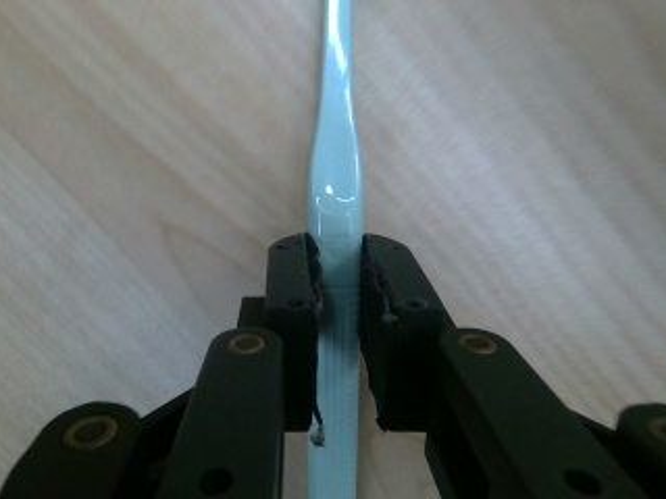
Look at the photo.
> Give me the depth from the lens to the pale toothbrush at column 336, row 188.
The camera sees the pale toothbrush at column 336, row 188 at a depth of 8.9 cm.
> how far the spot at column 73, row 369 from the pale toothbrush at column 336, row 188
The pale toothbrush at column 336, row 188 lies at a distance from the spot at column 73, row 369 of about 8.5 cm.
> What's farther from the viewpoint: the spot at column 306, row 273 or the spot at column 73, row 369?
Depth comparison of the spot at column 306, row 273 and the spot at column 73, row 369: the farther is the spot at column 73, row 369.
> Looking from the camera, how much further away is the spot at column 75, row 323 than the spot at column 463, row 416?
In this image, the spot at column 75, row 323 is behind the spot at column 463, row 416 by roughly 4.8 cm.
